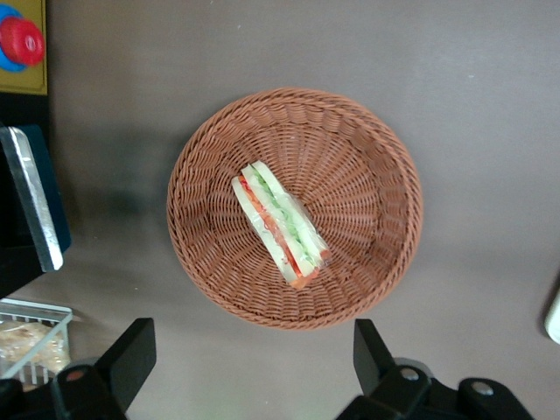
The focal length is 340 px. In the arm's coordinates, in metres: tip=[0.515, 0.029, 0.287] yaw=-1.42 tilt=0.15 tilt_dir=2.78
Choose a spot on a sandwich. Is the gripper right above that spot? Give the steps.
Sandwich: pixel (281, 223)
Where the gripper would land: (283, 206)
Gap right in the picture ≈ -0.002 m
Gap up in the picture ≈ -0.014 m
Picture right, in the arm's axes = (cos(yaw), sin(yaw)) = (cos(-1.42), sin(-1.42)) = (0.150, -0.989)
Picture up, in the arm's axes = (-sin(yaw), cos(yaw)) = (0.989, 0.150)
Move = gap right × picture right + gap up × picture up = -0.002 × (0.150, -0.989) + (-0.014) × (0.989, 0.150) = (-0.014, 0.000) m
New position = tip + move = (0.515, 0.029) + (-0.014, 0.000) = (0.501, 0.029) m
Length of the move = √((-0.014)² + 0.000²) = 0.014 m
Lined up (within 0.02 m)? 0.014 < 0.02, so yes
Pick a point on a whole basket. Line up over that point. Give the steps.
Whole basket: pixel (384, 185)
Where the gripper would land: (283, 206)
Gap right in the picture ≈ 0.116 m
Gap up in the picture ≈ 0.013 m
Picture right, in the arm's axes = (cos(yaw), sin(yaw)) = (cos(-1.42), sin(-1.42)) = (0.150, -0.989)
Picture up, in the arm's axes = (-sin(yaw), cos(yaw)) = (0.989, 0.150)
Move = gap right × picture right + gap up × picture up = 0.116 × (0.150, -0.989) + 0.013 × (0.989, 0.150) = (0.030, -0.113) m
New position = tip + move = (0.515, 0.029) + (0.030, -0.113) = (0.545, -0.084) m
Length of the move = √(0.030² + (-0.113)²) = 0.117 m
Lined up already (within 0.02 m)? 0.117 ≥ 0.02, so no
